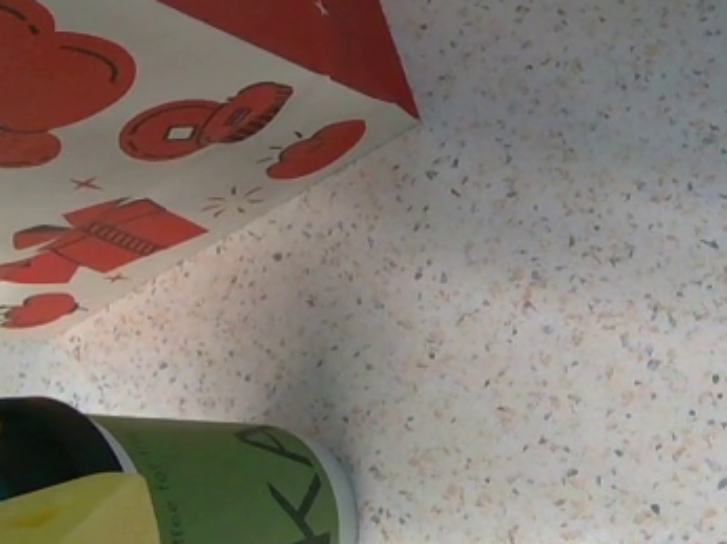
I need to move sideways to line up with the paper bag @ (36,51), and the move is four inches to the left.
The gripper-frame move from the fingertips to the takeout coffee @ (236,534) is two inches to the left, four inches down and three inches forward.
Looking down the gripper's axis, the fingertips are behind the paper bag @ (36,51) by five inches.
